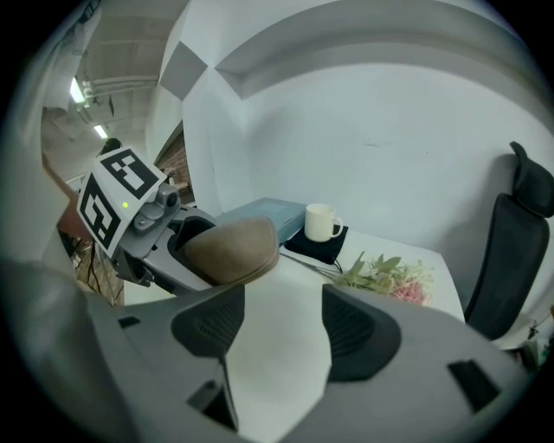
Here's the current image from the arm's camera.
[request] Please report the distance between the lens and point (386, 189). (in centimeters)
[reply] Roughly 35.2 centimeters.
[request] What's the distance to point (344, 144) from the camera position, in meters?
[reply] Roughly 0.380 meters.
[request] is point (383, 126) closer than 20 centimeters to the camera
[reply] No.
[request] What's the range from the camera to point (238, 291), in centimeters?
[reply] Roughly 8.8 centimeters.
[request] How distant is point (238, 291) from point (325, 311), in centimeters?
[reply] Roughly 6.7 centimeters.
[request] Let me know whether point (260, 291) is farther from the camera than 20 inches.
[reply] No.
